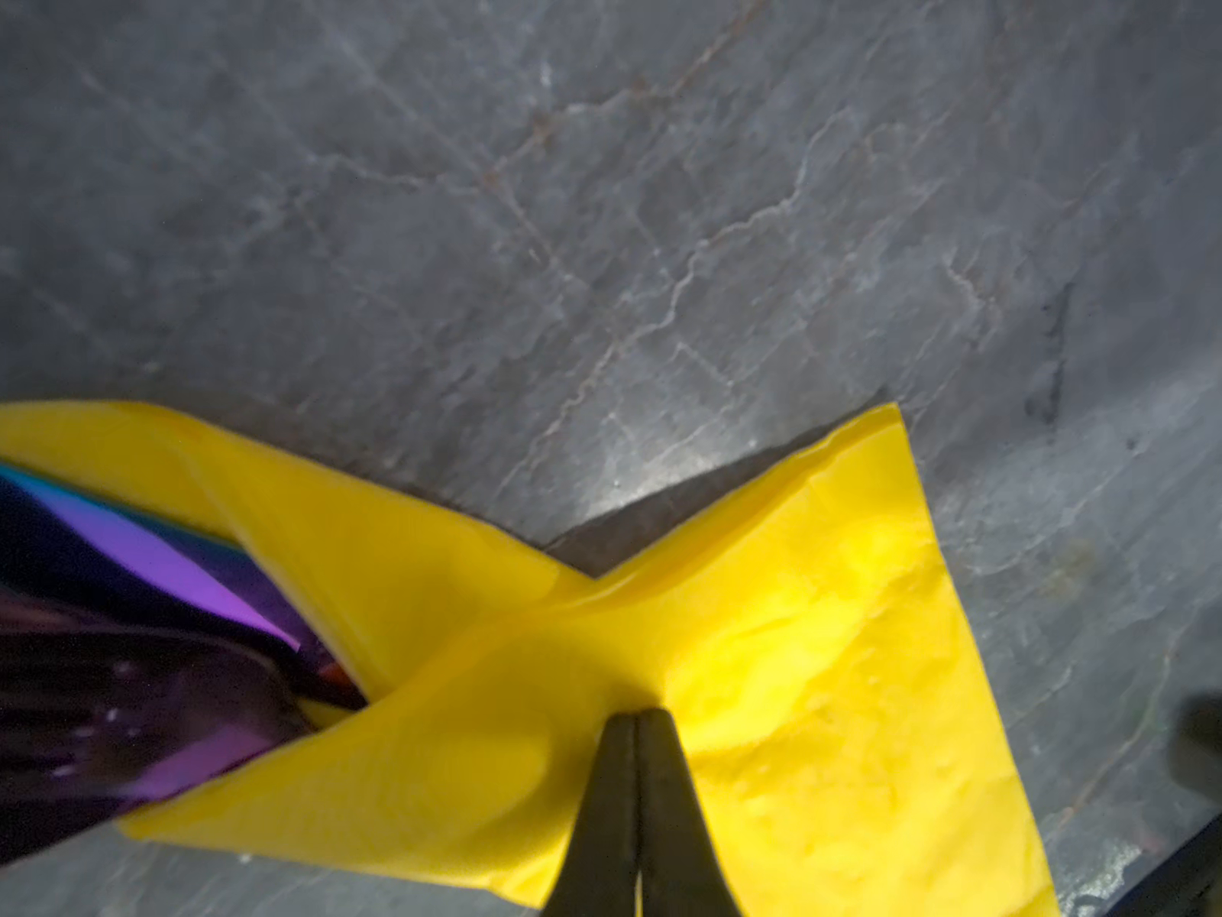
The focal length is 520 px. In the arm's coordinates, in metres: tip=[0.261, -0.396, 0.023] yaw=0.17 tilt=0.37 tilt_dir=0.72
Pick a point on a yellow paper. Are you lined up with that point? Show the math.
Yellow paper: pixel (783, 622)
Going straight down, the gripper lands at: (608, 712)
Error right in the picture ≈ 0.033 m
Error up in the picture ≈ 0.017 m
Picture right, in the arm's axes = (cos(yaw), sin(yaw)) = (cos(0.17), sin(0.17)) = (0.986, 0.169)
Picture up, in the arm's axes = (-sin(yaw), cos(yaw)) = (-0.169, 0.986)
Move = error right × picture right + error up × picture up = 0.033 × (0.986, 0.169) + 0.017 × (-0.169, 0.986) = (0.030, 0.022) m
Goal = tip + move = (0.261, -0.396) + (0.030, 0.022) = (0.291, -0.374) m
Length of the move = √(0.030² + 0.022²) = 0.037 m
Lined up (within 0.02 m)? 0.037 ≥ 0.02, so no
